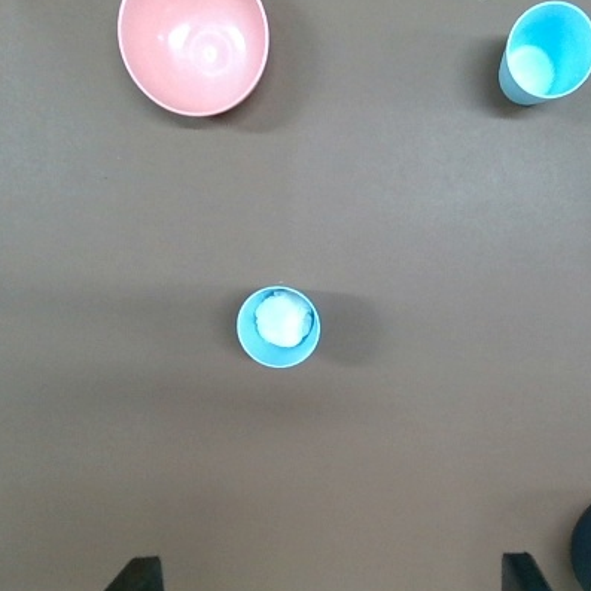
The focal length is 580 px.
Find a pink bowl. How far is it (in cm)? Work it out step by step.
Position in the image: (195, 48)
Edge pixels: (121, 54), (267, 54)
Apparent size = 267 - 121 = 146 px
Real size ≈ 13.0 cm
Distance from the camera = focal length · real size / apparent size = 580 · 13.0 / 146 = 51.6 cm
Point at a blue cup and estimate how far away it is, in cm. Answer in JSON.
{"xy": [550, 55], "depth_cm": 55.0}
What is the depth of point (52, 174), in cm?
58.2
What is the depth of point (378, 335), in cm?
61.7
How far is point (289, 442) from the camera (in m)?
0.64
